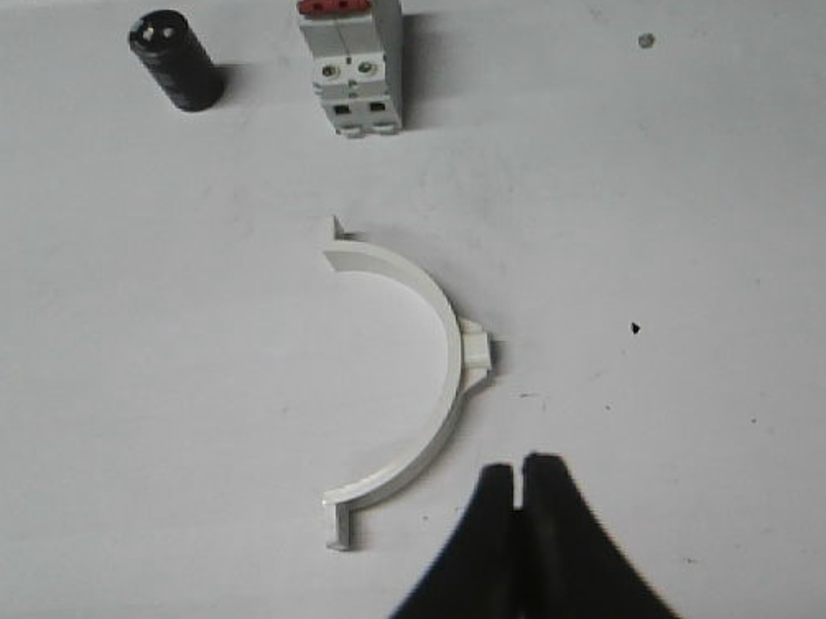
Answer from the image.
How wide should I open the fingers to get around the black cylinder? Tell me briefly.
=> 2.8 centimeters or so.
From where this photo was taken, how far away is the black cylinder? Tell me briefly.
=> Roughly 40.0 centimeters from the viewpoint.
